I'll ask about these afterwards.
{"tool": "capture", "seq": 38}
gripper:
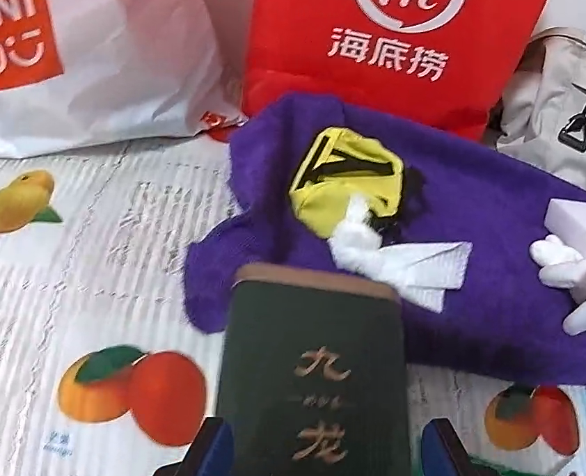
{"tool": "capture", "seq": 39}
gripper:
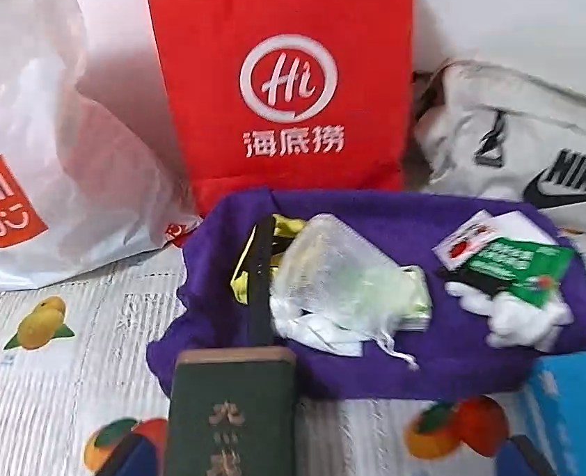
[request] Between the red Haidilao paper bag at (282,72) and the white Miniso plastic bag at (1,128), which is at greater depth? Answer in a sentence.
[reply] It would be the red Haidilao paper bag.
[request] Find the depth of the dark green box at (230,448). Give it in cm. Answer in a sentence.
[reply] I'd say 21.5 cm.
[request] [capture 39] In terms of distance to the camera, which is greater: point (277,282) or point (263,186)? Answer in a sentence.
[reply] It would be point (263,186).
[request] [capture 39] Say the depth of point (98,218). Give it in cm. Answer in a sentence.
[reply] The depth is 36.9 cm.
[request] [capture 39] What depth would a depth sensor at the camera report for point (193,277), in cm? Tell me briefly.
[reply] Looks like 35.8 cm.
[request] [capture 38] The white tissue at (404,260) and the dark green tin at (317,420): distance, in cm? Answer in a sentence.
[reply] It's about 14.1 cm.
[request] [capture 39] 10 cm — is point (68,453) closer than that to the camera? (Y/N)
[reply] N
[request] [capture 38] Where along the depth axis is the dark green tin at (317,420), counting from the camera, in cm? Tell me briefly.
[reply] Approximately 14.6 cm.
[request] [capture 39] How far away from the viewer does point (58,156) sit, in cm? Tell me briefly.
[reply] Estimated at 30.4 cm.
